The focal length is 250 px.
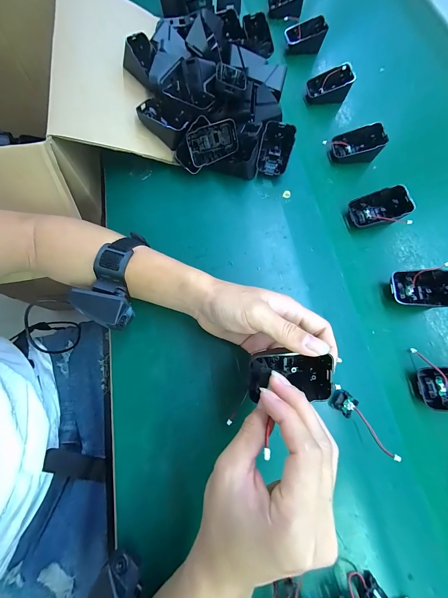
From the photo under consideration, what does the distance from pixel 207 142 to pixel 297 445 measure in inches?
14.31

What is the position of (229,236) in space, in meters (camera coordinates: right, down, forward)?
(0.007, -0.088, 0.333)

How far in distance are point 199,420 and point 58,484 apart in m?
0.233

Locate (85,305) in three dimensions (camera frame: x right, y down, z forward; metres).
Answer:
(-0.149, 0.005, 0.261)

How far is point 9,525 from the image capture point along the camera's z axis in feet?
0.961

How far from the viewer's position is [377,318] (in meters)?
0.320

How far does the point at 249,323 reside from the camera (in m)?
0.210

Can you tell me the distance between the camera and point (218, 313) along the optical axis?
0.222m

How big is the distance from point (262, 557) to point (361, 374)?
211 mm

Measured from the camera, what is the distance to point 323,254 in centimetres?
33.3

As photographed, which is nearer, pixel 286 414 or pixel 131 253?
pixel 286 414

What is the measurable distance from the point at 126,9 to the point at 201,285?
542mm

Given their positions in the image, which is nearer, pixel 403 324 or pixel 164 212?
pixel 403 324

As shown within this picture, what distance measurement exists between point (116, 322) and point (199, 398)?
12.2 cm

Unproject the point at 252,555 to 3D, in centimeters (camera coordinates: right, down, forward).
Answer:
(1.5, 14.0, 15.2)

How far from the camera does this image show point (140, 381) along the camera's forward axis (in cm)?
28.8

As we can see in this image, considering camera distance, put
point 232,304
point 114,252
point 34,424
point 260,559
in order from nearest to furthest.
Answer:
point 260,559, point 232,304, point 114,252, point 34,424

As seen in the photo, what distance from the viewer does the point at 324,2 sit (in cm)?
89.4

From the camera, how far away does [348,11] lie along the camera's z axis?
35.01 inches

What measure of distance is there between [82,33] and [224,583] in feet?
2.504

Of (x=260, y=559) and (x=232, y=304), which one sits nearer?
(x=260, y=559)

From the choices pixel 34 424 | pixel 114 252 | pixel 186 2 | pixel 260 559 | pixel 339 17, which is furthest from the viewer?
pixel 339 17

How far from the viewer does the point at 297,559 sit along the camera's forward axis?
140 mm
